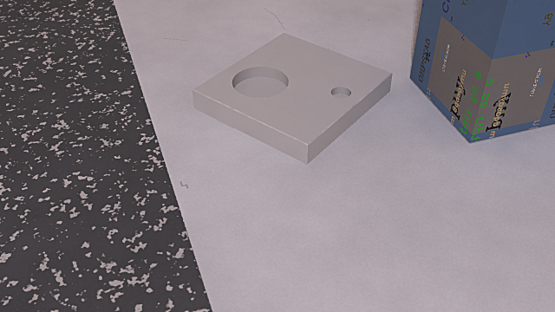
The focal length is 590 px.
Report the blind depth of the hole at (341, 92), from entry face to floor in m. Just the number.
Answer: 0.004
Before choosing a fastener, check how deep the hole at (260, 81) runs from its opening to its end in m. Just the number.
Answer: 0.006
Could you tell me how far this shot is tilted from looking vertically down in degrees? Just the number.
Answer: 50
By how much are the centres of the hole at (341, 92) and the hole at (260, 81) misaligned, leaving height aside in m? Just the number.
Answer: 0.040
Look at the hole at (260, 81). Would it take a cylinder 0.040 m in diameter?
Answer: nope
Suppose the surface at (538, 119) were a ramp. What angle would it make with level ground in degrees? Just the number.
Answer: 90
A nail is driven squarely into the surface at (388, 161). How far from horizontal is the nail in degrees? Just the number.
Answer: 90
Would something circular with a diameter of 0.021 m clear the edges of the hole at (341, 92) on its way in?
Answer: nope
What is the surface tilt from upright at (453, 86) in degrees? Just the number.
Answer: 0
